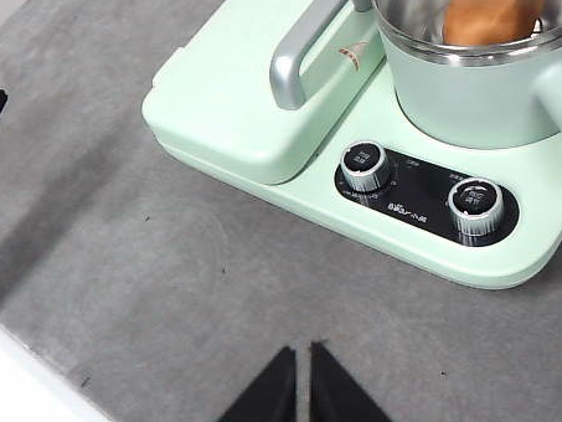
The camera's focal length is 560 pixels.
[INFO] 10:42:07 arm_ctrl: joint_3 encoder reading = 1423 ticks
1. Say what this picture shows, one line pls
A wrist camera view of a mint green two-part electric cooker with two control knobs on a grey surface.
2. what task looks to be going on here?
Possibly operating a cooking appliance
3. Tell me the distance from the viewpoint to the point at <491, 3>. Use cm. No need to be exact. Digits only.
35
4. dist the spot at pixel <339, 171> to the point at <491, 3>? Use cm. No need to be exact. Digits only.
15
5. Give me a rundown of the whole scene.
A mint green countertop cooking appliance sits on a mottled grey surface, with a covered section with a silver handle on the left and a pot holding something orange-brown on the right. Two silver-rimmed black knobs are set in a black control panel at the front. Dark gripper fingers show at the bottom edge of the view.
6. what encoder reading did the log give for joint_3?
The joint_3 encoder reading was 1423 ticks.
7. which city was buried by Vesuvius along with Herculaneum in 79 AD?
Pompeii
